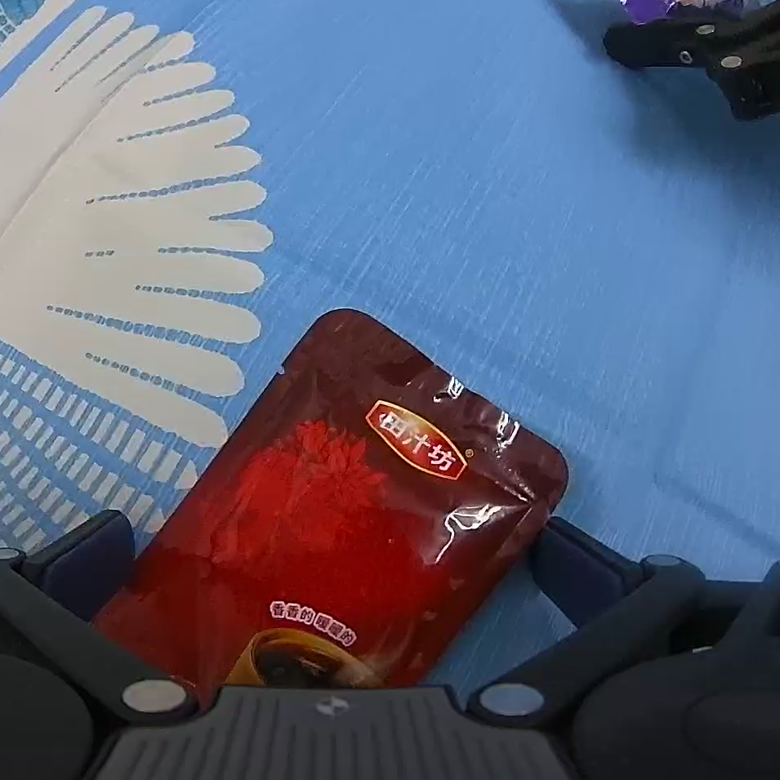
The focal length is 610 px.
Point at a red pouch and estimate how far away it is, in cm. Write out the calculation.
Position in the image: (337, 521)
Edge pixels: (216, 456), (458, 636)
Size in pixels = √((458 − 216)² + (636 − 456)²) = 302 px
True size ≈ 6.9 cm
Distance from the camera = focal length × true size / size in pixels = 610 × 6.9 / 302 = 13.9 cm
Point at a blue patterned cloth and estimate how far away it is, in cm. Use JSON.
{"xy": [517, 235], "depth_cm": 15.3}
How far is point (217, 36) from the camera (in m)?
0.181
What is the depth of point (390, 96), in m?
0.170
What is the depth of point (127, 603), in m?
0.131
